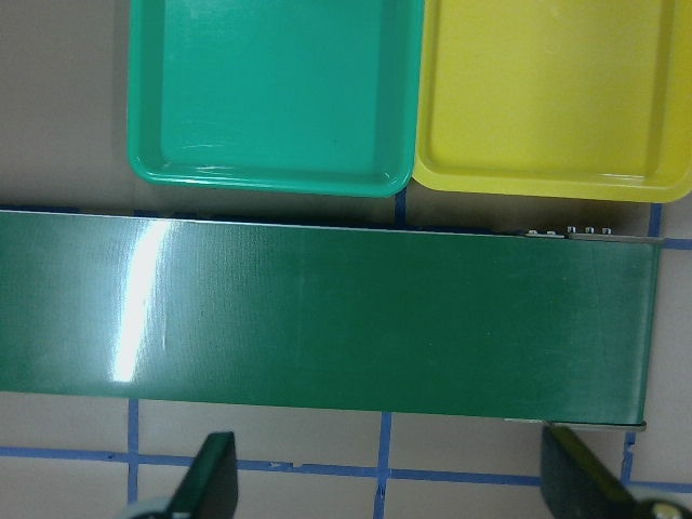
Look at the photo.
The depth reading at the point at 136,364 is forty-two centimetres.
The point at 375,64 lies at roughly forty-five centimetres from the camera.
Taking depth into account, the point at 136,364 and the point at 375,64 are thirty-three centimetres apart.
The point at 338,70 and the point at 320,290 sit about twenty centimetres from each other.
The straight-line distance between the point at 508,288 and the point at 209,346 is twenty-five centimetres.
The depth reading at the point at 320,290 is forty-one centimetres.
